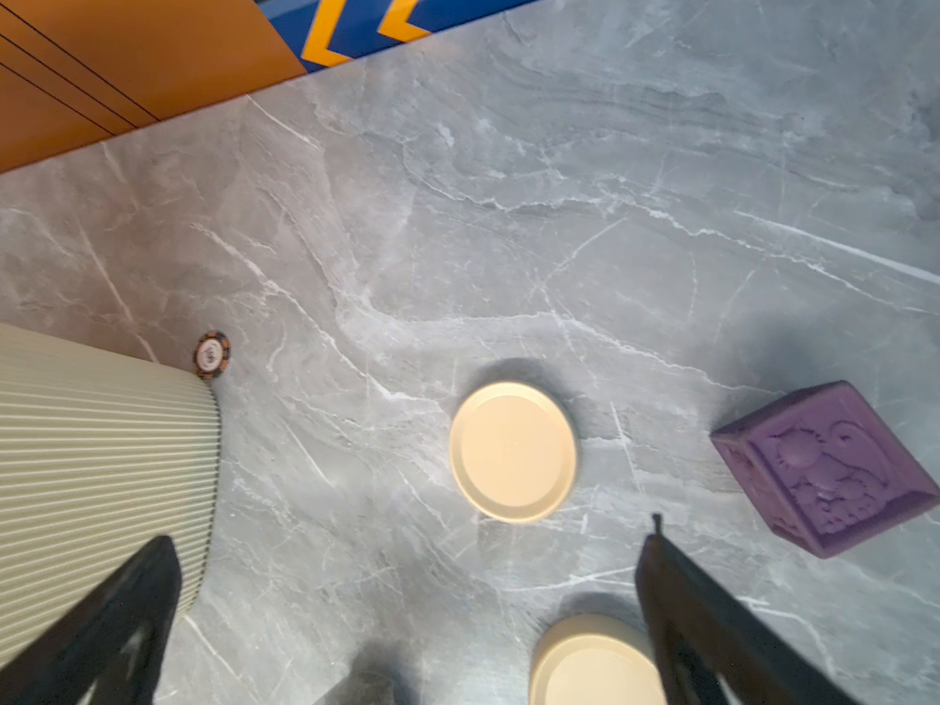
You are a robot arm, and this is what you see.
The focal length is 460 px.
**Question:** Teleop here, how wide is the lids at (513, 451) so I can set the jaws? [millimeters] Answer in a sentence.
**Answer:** In reality, the lids at (513, 451) is 80 mm wide.

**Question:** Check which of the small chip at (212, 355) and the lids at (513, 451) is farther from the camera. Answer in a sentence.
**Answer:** In this photo, of the small chip at (212, 355) and the lids at (513, 451), the more distant one is the small chip.

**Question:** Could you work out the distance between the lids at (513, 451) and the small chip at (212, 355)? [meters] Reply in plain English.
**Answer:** Straight-line distance, the lids at (513, 451) to the small chip at (212, 355): 0.276 m.

